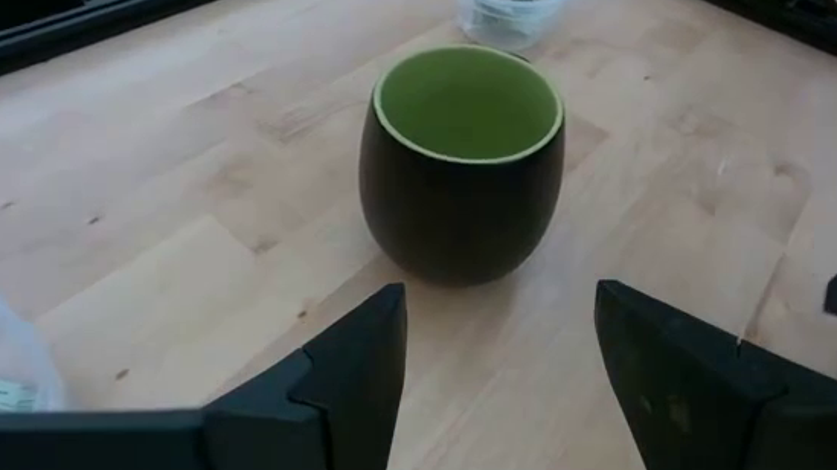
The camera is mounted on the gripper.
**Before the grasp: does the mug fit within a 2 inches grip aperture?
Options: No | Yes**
No

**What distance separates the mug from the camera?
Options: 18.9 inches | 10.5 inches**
10.5 inches

